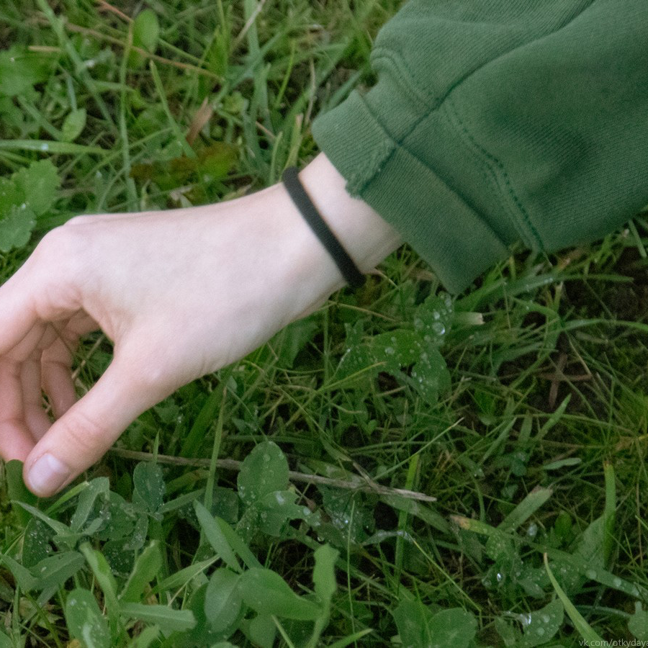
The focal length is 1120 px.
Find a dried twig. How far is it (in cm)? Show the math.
Location: (294, 475)
Endpoints: (111, 450), (434, 498)
Apparent size = sqrt((434 - 111)^2 + (498 - 450)^2) = 327 px
Real size: about 14.6 cm
Depth = focal length * real size / apparent size = 1120 * 14.6 / 327 = 50.0 cm
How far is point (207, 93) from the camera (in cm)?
60.9
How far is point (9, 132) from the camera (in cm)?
60.6
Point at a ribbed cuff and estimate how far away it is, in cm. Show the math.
Location: (407, 194)
Endpoints: (328, 111), (483, 270)
Apparent size = sqrt((483 - 328)^2 + (270 - 111)^2) = 222 px
Real size: about 8.6 cm
Depth = focal length * real size / apparent size = 1120 * 8.6 / 222 = 43.4 cm
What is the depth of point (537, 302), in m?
0.565
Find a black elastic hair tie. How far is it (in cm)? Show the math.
Location: (322, 227)
Endpoints: (284, 171), (358, 286)
Apparent size = sqrt((358 - 284)^2 + (286 - 171)^2) = 137 px
Real size: about 5.5 cm
Depth = focal length * real size / apparent size = 1120 * 5.5 / 137 = 45.0 cm
